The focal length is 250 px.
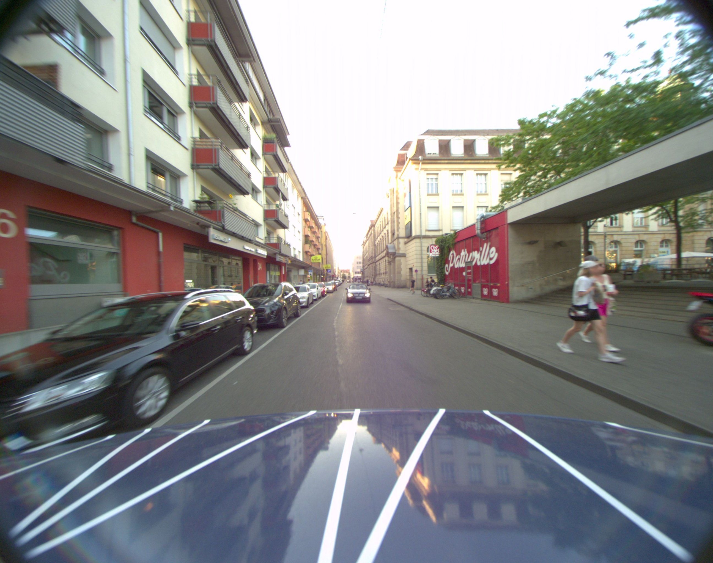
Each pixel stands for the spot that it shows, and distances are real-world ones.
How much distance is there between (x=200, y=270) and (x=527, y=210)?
4113 cm

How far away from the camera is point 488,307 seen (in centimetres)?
1239

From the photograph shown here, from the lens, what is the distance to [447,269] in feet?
70.0

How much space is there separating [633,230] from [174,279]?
52.1 meters

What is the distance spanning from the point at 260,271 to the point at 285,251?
3.22m

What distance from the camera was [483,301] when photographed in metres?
15.8

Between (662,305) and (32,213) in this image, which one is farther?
(662,305)

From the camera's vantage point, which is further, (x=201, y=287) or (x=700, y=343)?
(x=201, y=287)

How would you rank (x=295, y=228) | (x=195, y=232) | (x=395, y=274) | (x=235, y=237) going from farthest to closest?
(x=395, y=274)
(x=295, y=228)
(x=235, y=237)
(x=195, y=232)

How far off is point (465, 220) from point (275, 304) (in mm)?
32076

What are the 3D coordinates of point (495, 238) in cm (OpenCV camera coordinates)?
(788, -262, 1435)

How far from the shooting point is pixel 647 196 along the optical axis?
9553 millimetres

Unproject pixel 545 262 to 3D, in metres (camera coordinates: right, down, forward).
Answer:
(9.82, -1.16, 13.11)

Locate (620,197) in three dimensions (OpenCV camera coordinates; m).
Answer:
(10.09, -3.34, 9.60)

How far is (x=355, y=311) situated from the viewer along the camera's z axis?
44.2 ft

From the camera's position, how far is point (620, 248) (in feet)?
114

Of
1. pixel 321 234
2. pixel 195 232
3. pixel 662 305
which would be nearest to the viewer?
pixel 662 305

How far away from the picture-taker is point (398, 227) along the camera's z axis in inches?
1536

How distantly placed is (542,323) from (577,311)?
4460 millimetres

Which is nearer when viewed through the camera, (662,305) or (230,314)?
(230,314)

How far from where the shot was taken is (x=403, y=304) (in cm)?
1611

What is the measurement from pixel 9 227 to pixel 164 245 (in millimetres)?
4468

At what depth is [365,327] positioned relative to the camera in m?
8.81
